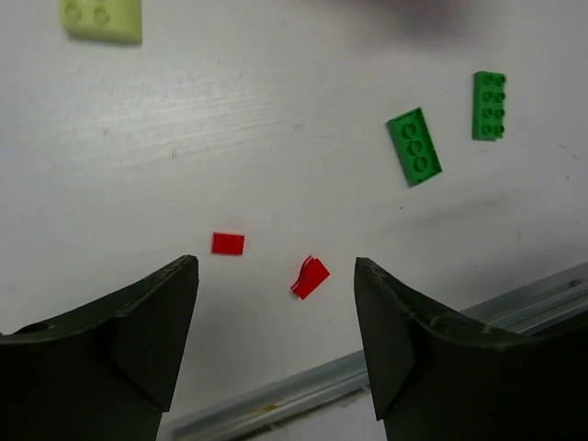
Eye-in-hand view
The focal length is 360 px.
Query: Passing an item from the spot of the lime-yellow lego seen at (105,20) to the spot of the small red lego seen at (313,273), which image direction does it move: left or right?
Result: Right
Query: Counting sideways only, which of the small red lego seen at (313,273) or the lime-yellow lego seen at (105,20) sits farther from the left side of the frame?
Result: The small red lego
